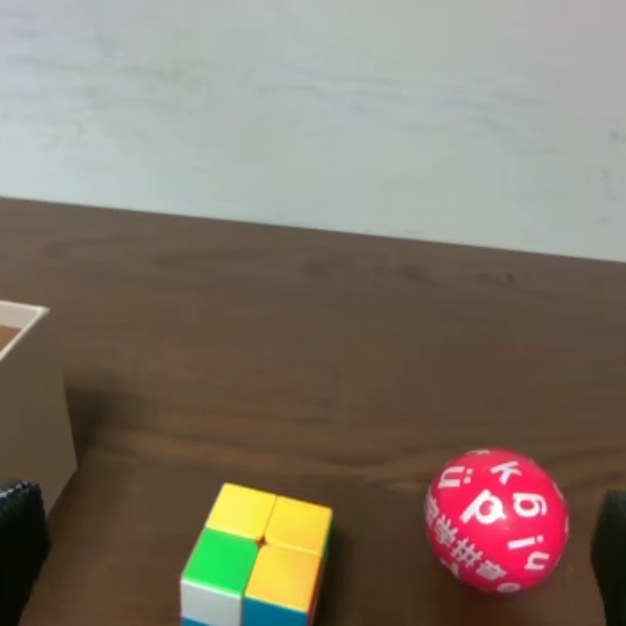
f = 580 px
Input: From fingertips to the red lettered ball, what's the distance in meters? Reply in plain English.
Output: The red lettered ball sits 0.173 m from the gripper's fingertips.
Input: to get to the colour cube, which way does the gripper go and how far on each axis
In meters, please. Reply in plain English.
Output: Your fingertips get to the colour cube if you move the hand 0.021 m to the left, 0.104 m down and 0.086 m forward.
